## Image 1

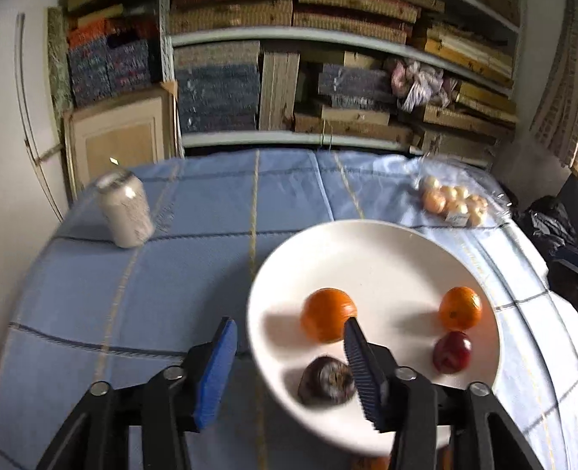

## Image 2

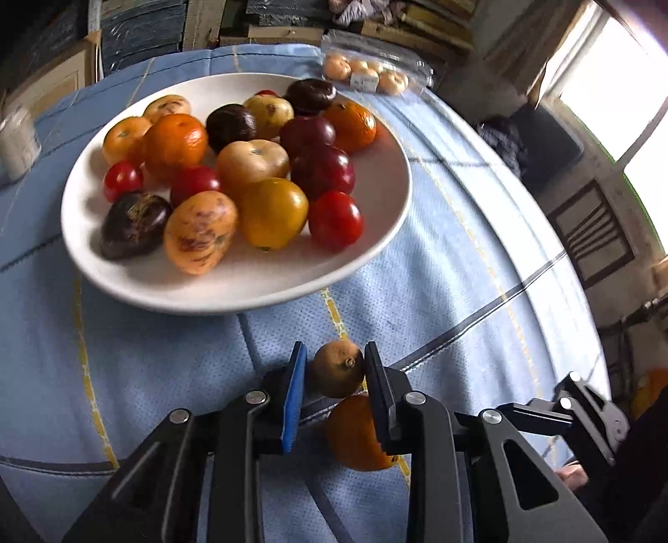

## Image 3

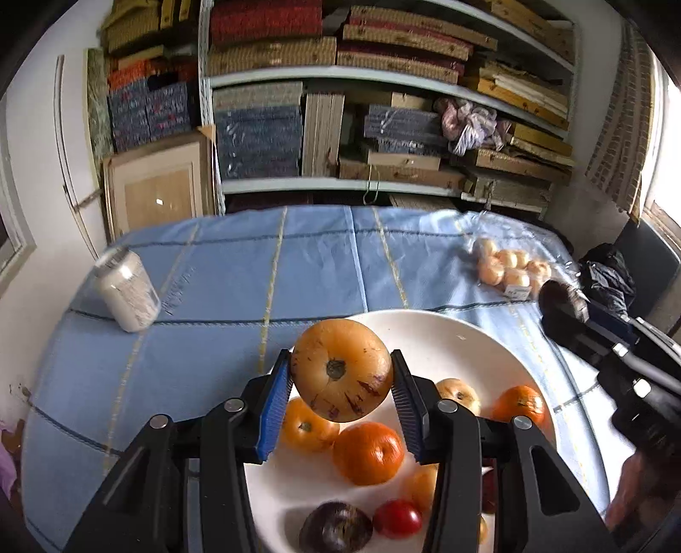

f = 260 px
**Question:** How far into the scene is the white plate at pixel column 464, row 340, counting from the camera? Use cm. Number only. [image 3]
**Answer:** 23.3

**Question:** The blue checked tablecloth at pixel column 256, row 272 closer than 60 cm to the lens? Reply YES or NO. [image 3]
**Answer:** YES

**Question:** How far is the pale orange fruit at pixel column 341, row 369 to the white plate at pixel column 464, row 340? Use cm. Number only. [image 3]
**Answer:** 17.7

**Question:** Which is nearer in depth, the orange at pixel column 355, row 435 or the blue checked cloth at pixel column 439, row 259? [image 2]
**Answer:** orange

